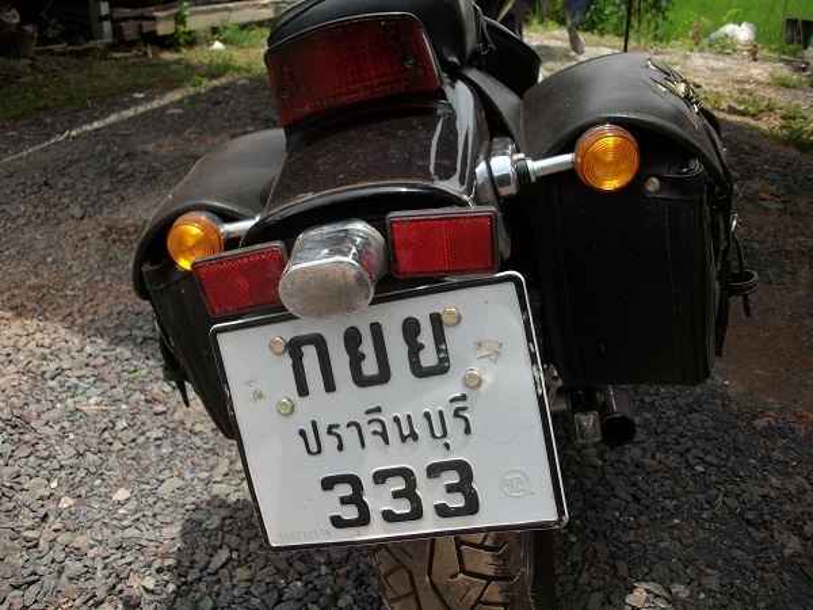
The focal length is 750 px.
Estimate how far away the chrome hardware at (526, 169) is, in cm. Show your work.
Edges: (488, 166), (574, 166)
Actual span ≈ 6.8 cm
Apparent span = 574 - 488 = 86 px
Distance from the camera = focal length · actual span / apparent span = 750 · 6.8 / 86 = 59.3 cm
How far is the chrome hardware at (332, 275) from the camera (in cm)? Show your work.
Edges: (283, 271), (385, 271)
Actual span ≈ 6.4 cm
Apparent span = 385 - 283 = 102 px
Distance from the camera = focal length · actual span / apparent span = 750 · 6.4 / 102 = 47.1 cm
